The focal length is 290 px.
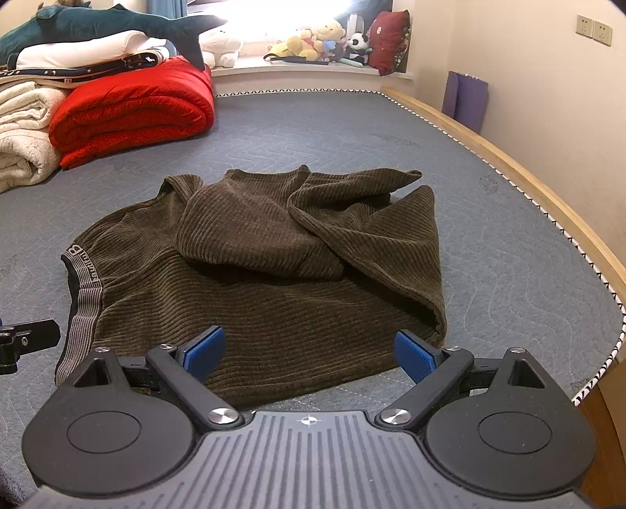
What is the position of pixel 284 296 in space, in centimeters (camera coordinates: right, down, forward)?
(-3.6, 3.9, 36.2)

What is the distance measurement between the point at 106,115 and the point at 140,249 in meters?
0.590

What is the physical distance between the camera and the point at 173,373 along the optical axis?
0.073m

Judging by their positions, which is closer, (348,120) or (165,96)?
(165,96)

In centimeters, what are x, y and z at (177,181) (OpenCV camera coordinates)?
(-24.9, -15.1, 47.6)

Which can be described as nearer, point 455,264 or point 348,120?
point 455,264

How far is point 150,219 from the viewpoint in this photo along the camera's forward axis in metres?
0.449

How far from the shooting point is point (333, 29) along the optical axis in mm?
1189

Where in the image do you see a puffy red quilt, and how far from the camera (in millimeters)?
[133, 109], 646 millimeters

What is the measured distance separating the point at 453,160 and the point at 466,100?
0.685 meters

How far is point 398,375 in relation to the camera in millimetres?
302

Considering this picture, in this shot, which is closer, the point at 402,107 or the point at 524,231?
the point at 524,231

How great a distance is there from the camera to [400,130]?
0.872 meters

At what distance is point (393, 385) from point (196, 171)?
61.8cm

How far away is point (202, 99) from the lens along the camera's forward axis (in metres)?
0.738

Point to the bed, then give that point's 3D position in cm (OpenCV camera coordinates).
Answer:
[508,243], at (38.3, -4.2, 47.9)

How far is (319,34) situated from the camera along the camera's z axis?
121.1 cm

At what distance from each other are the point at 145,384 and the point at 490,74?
1.618 meters

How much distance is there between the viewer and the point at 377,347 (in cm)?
33.0
